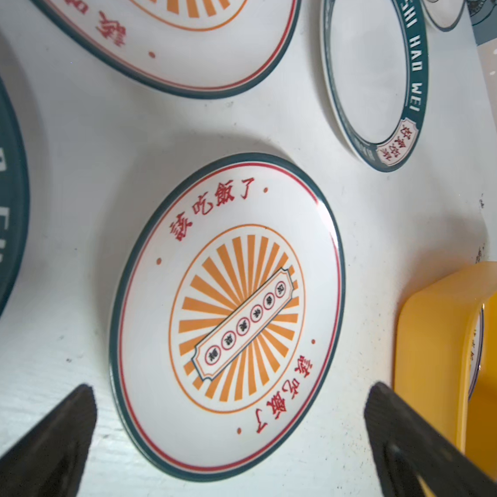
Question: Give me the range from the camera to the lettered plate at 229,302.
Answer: 18.3 centimetres

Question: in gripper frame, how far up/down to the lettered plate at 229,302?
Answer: down by 3.2 centimetres

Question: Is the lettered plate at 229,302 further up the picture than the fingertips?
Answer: yes

